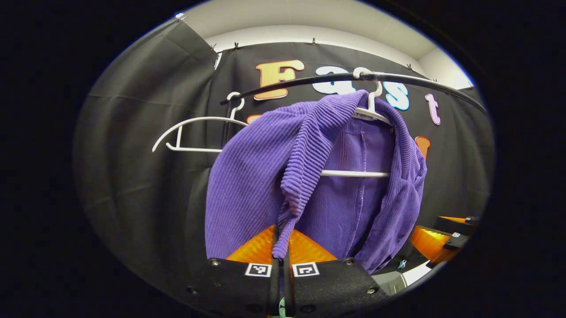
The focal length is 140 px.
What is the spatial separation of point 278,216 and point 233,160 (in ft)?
0.249

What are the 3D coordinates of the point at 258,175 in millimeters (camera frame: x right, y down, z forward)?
(-21, 15, 121)

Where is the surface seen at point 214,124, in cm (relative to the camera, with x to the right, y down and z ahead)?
(-38.8, -23.4, 71.9)

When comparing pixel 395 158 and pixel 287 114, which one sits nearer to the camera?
pixel 287 114

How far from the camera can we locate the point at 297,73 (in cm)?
61.8

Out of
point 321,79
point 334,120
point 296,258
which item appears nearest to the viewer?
point 296,258

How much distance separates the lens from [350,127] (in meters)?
0.169

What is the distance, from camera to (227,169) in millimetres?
118

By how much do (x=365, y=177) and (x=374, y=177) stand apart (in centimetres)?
2.1

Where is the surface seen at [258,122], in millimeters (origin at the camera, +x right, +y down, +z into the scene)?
(-22, -40, 126)

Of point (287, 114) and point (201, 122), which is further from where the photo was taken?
point (201, 122)

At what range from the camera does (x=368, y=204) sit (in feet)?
0.613

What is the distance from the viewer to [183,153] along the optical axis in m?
0.569

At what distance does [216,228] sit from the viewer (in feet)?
0.354

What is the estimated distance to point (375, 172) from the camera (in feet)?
0.567

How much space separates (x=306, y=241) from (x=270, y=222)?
44mm

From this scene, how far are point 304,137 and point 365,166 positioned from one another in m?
0.121

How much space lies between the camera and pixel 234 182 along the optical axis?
11.9 centimetres

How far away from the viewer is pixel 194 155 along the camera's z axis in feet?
2.136

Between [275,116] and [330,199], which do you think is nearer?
[275,116]

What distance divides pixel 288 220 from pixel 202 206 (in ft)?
2.499

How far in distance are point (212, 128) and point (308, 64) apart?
2.257 feet

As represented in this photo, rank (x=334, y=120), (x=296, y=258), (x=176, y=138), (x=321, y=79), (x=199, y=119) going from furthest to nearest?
(x=176, y=138) → (x=199, y=119) → (x=321, y=79) → (x=334, y=120) → (x=296, y=258)
